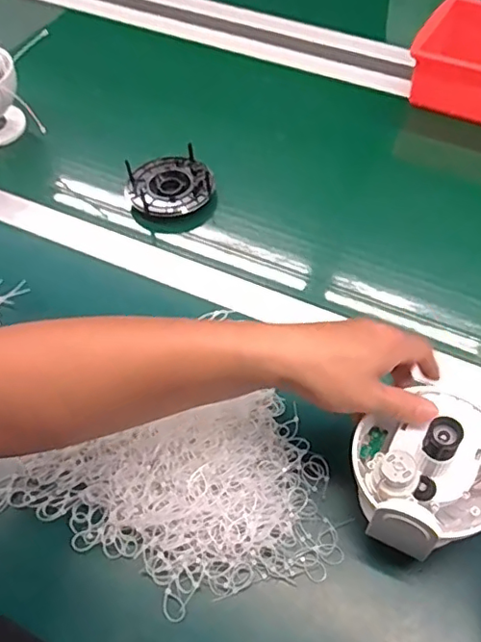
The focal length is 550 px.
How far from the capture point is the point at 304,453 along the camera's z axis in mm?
456

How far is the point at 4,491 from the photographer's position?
46.2 centimetres

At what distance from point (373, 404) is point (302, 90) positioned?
610 millimetres

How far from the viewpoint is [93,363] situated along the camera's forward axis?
0.356 metres

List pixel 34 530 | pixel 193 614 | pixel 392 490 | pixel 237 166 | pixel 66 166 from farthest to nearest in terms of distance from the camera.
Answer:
pixel 237 166, pixel 66 166, pixel 34 530, pixel 193 614, pixel 392 490

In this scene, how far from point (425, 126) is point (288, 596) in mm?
669

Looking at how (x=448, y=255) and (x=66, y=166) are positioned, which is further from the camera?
(x=448, y=255)

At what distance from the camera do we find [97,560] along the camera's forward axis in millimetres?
422

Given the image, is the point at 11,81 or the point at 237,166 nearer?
the point at 11,81

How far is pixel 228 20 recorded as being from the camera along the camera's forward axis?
0.941 meters

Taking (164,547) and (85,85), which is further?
(85,85)

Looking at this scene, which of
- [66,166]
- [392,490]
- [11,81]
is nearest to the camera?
[392,490]

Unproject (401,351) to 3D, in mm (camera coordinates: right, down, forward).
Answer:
(116, 23, 386)

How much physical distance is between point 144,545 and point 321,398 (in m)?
0.185

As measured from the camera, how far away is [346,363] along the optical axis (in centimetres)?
36.6

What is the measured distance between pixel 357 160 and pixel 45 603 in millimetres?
727

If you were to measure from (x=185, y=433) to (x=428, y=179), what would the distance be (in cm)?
60.3

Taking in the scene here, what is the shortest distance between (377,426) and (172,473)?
0.550 feet

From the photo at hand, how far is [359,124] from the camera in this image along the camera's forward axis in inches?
32.82

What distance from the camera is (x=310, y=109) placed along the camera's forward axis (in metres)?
0.844

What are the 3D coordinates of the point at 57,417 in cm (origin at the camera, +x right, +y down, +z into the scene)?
(-11.9, 6.4, 36.6)

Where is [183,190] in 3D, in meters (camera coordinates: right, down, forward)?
(-0.065, -0.149, 0.672)

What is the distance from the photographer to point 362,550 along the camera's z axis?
409mm
